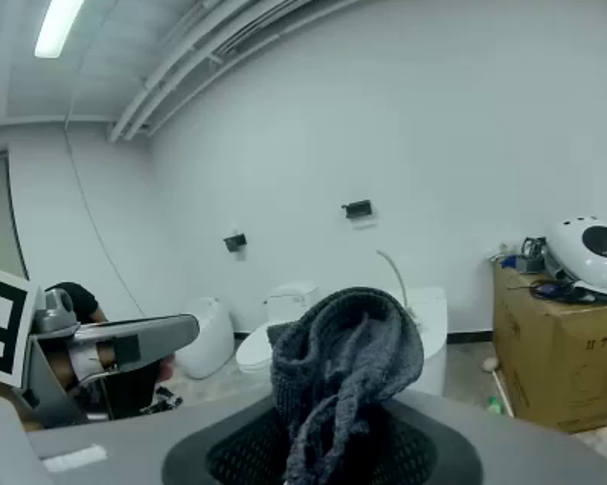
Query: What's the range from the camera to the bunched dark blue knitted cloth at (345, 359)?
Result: 7.8cm.
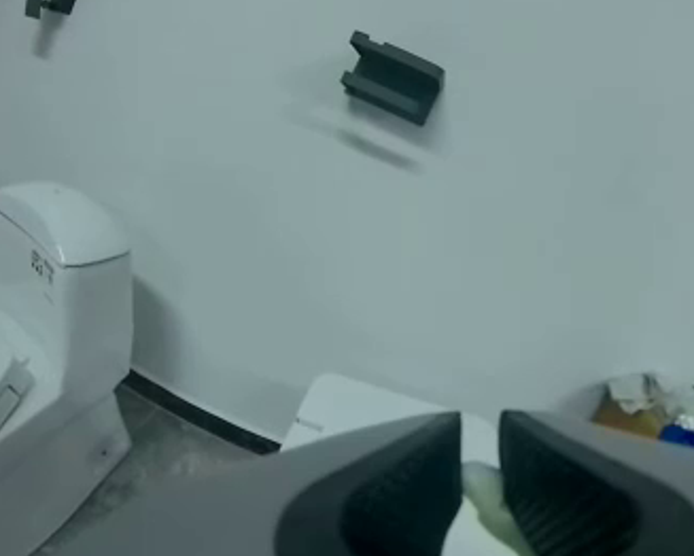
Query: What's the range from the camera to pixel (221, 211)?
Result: 75.4cm.
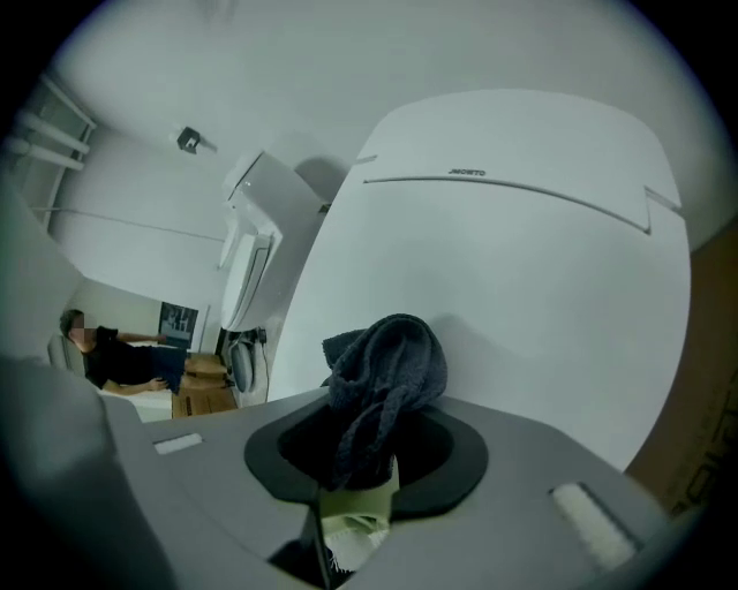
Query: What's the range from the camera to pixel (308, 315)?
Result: 21.7cm.
